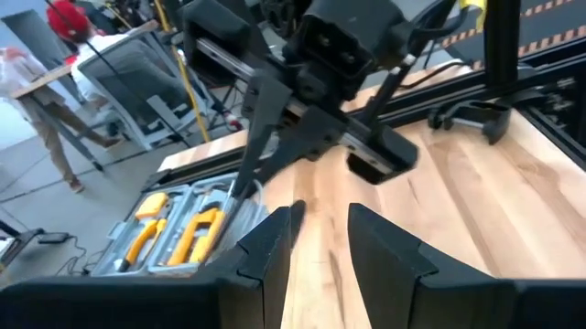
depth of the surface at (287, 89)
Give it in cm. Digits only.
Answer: 18.9
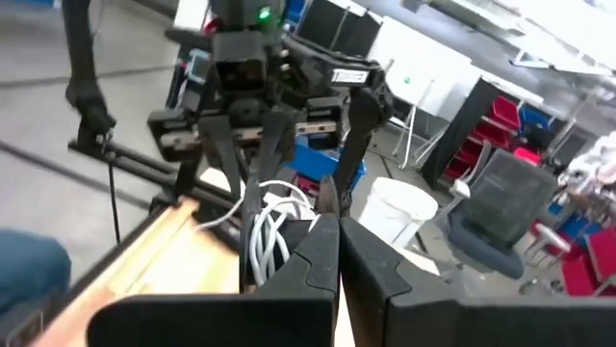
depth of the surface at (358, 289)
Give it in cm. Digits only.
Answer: 7.8
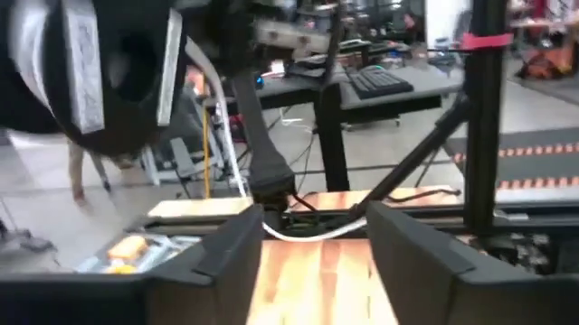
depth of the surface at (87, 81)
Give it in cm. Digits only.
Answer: 10.1
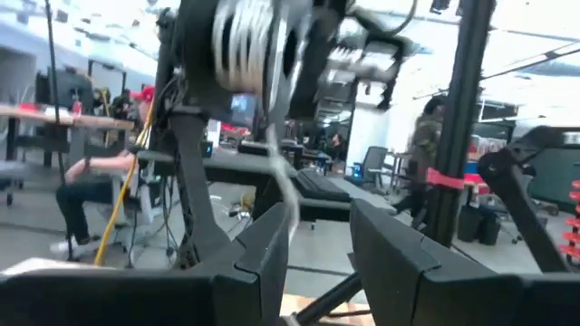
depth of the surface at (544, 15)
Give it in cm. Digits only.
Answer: 392.5
